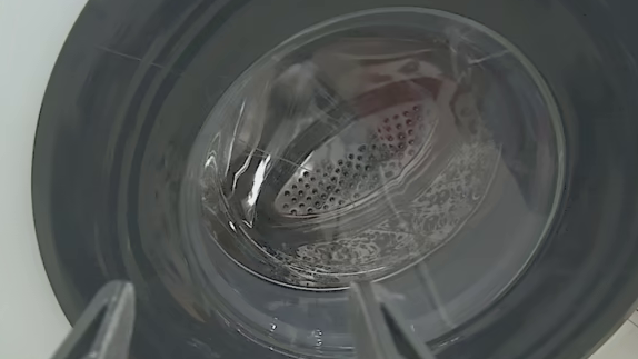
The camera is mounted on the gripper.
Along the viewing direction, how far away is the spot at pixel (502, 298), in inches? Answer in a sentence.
The spot at pixel (502, 298) is at a depth of 19.1 in.

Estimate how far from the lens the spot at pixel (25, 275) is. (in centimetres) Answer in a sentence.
The camera sees the spot at pixel (25, 275) at a depth of 38.3 cm.

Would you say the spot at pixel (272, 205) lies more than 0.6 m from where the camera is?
No.

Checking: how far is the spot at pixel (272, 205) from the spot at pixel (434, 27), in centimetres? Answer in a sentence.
The estimated distance from the spot at pixel (434, 27) to the spot at pixel (272, 205) is 17.1 cm.

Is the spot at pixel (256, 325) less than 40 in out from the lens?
Yes.

